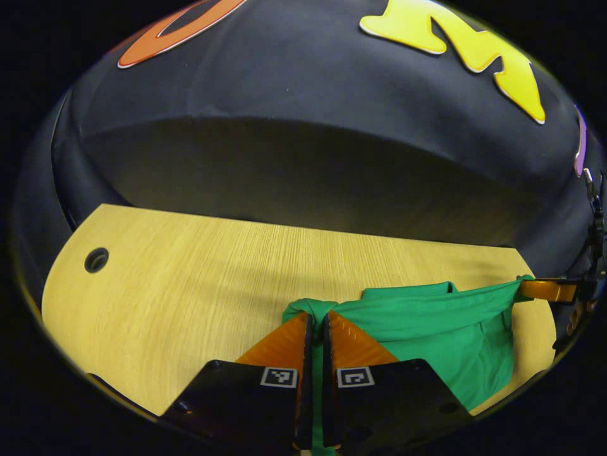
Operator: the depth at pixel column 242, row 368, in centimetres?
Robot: 6.5 centimetres
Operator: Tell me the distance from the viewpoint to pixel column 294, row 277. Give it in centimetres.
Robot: 26.5 centimetres
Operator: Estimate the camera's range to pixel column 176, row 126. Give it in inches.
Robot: 7.6 inches
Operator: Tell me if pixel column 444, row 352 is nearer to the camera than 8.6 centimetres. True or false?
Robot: false
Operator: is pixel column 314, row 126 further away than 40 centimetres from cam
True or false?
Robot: false
